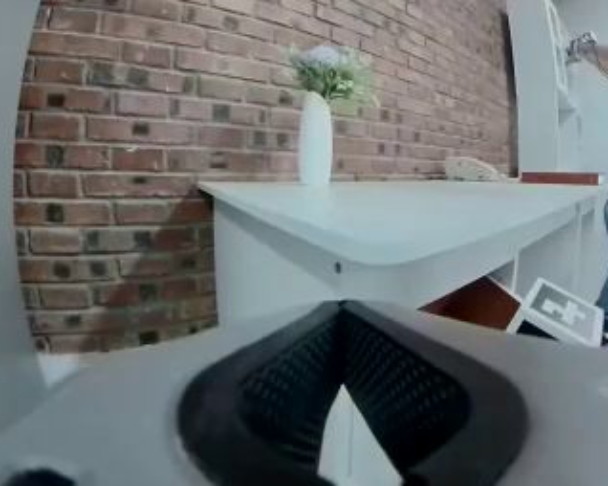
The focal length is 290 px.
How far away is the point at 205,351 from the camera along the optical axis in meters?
0.086

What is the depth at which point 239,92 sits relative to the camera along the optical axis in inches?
25.19

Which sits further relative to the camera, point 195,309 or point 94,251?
point 195,309

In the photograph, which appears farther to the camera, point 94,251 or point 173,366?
point 94,251

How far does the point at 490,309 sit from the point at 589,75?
109.75 inches

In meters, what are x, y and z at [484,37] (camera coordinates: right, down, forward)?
(1.014, -1.097, 1.154)

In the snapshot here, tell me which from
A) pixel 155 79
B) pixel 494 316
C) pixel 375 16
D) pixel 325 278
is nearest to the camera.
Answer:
pixel 325 278

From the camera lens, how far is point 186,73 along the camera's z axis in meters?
0.567

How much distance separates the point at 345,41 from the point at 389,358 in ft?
3.055

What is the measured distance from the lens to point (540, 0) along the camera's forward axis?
0.986 meters

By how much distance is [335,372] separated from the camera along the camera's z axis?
114 millimetres

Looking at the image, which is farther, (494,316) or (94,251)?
(94,251)

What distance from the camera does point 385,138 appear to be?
2.979ft

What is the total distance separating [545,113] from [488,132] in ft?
1.354

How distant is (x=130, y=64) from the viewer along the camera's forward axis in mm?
503

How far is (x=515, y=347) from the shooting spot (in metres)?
0.073

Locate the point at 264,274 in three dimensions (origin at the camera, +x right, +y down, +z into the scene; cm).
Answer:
(-4.9, 4.0, 36.9)

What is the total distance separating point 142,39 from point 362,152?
2.257ft

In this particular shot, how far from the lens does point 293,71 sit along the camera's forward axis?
0.546 meters

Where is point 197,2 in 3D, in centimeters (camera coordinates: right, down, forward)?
(-27.3, -55.6, 52.2)

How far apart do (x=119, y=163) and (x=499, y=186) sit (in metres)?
0.926

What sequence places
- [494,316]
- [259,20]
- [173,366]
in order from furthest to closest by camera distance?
[259,20]
[494,316]
[173,366]

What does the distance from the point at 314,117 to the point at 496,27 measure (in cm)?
166.5
